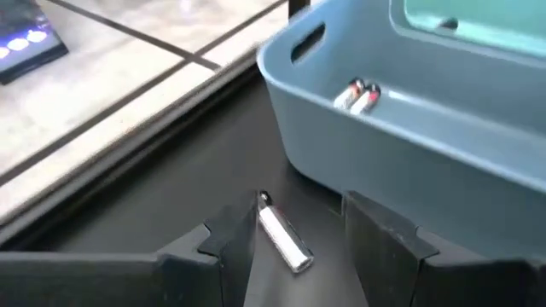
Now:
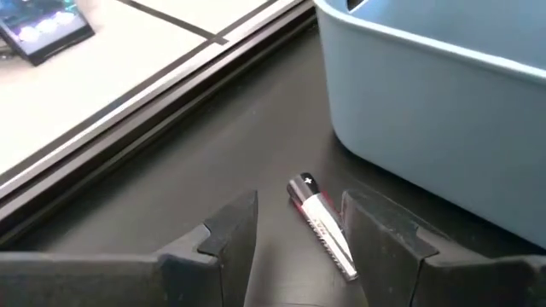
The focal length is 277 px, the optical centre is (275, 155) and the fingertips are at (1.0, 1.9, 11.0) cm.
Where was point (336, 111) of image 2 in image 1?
[289, 147]
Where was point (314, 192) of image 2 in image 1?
[268, 206]
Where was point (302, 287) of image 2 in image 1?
[257, 283]
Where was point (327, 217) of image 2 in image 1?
[278, 225]
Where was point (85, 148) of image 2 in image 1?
[84, 172]
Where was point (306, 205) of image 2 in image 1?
[262, 216]
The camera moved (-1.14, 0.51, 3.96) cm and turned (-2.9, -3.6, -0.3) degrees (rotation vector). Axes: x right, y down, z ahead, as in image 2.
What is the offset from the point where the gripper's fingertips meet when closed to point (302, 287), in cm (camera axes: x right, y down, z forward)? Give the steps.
In image 1: (257, 283)
Lens distortion: small
Without the rotation = (257, 283) rotated by (2.9, 3.6, 0.3) degrees = (274, 266)
Parallax in x = 274 - 302 = -28 px
Pixels from centre = 274 - 275 = -1 px
Depth = (focal length * move right - pixels from centre * move ahead) / parallax = (277 * (-1.14) - (-1) * 3.96) / (-28) = (-315.78 - (-3.96)) / (-28) = -311.82 / (-28) = 11.1 cm
Right of the camera = (x - centre x) * depth / focal length = (302 - 275) * 11.1 / 277 = 1.1 cm
Down from the camera = (y - centre y) * depth / focal length = (287 - 155) * 11.1 / 277 = 5.3 cm
From the fingertips = (right, down, depth) - fingertips = (1.1, 5.3, 11.1) - (1.0, 1.9, 11.0) = (0.1, 3.4, 0.1) cm
Between the fingers? no
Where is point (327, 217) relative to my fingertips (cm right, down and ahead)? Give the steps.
In image 1: (278, 225)
Lens distortion: small
Without the rotation = (278, 225) rotated by (2.9, 3.6, 0.3) degrees = (295, 210)
Parallax in x = 295 - 327 = -32 px
Pixels from centre = 295 - 275 = 20 px
Depth = (focal length * move right - pixels from centre * move ahead) / parallax = (277 * (-1.14) - 20 * 3.96) / (-32) = (-315.78 - 79.2) / (-32) = -394.98 / (-32) = 12.3 cm
Right of the camera = (x - centre x) * depth / focal length = (327 - 275) * 12.3 / 277 = 2.3 cm
Down from the camera = (y - centre y) * depth / focal length = (217 - 155) * 12.3 / 277 = 2.8 cm
From the fingertips = (right, down, depth) - fingertips = (2.3, 2.8, 12.3) - (1.0, 1.9, 11.0) = (1.3, 0.9, 1.3) cm
Between the fingers? maybe
